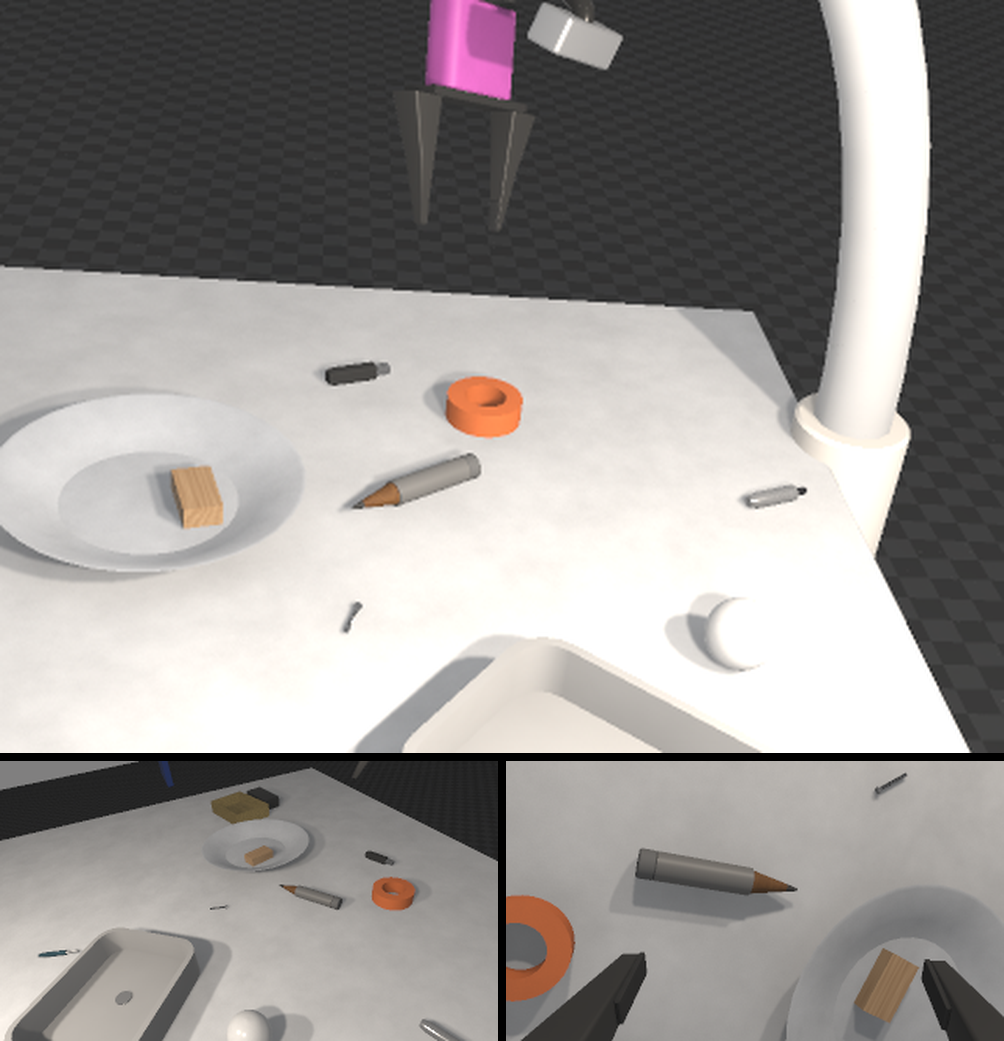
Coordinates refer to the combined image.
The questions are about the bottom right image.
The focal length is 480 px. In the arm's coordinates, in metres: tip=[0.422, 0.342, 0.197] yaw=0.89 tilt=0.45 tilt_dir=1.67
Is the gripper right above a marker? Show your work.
Marker: pixel (705, 873)
Going straight down, the gripper lands at: (691, 882)
Gap right in the picture ≈ 0.008 m
Gap up in the picture ≈ 0.005 m
Picture right, in the arm's axes = (cos(yaw), sin(yaw)) = (cos(0.89), sin(0.89)) = (0.629, 0.777)
Picture up, in the arm's axes = (-sin(yaw), cos(yaw)) = (-0.777, 0.629)
Move = gap right × picture right + gap up × picture up = 0.008 × (0.629, 0.777) + 0.005 × (-0.777, 0.629) = (0.001, 0.009) m
Goal = tip + move = (0.422, 0.342) + (0.001, 0.009) = (0.423, 0.351) m
Distance to move = √(0.001² + 0.009²) = 0.009 m
Lined up (within 0.02 m)? 0.009 < 0.02, so yes
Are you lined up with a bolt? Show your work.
Bolt: pixel (889, 784)
Going straight down, the gripper lands at: (691, 882)
Gap right in the picture ≈ 0.143 m
Gap up in the picture ≈ 0.068 m
Picture right, in the arm's axes = (cos(yaw), sin(yaw)) = (cos(0.89), sin(0.89)) = (0.629, 0.777)
Picture up, in the arm's axes = (-sin(yaw), cos(yaw)) = (-0.777, 0.629)
Move = gap right × picture right + gap up × picture up = 0.143 × (0.629, 0.777) + 0.068 × (-0.777, 0.629) = (0.037, 0.154) m
Goal = tip + move = (0.422, 0.342) + (0.037, 0.154) = (0.459, 0.496) m
Distance to move = √(0.037² + 0.154²) = 0.158 m
Lined up (within 0.02 m)? 0.158 ≥ 0.02, so no
